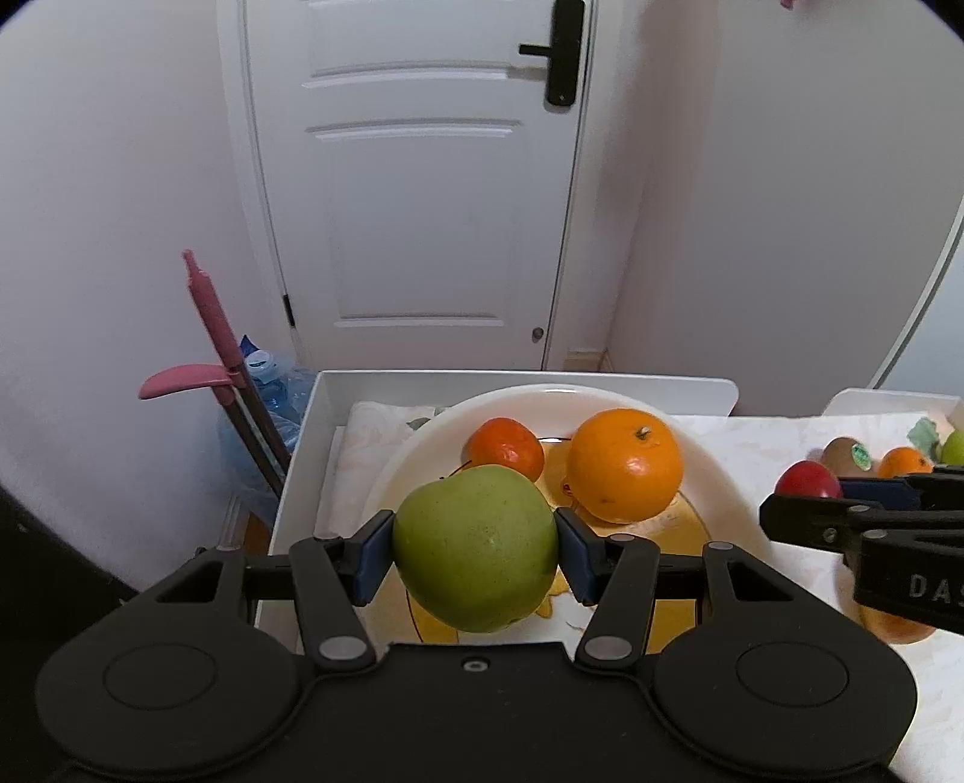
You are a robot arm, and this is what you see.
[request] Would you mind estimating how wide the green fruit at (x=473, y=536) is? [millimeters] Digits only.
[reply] 47
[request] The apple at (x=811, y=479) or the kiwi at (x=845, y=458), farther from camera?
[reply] kiwi
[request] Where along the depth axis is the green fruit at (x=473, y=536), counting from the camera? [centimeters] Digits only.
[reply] 11.6
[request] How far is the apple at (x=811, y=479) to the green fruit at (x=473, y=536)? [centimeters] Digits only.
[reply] 13.0
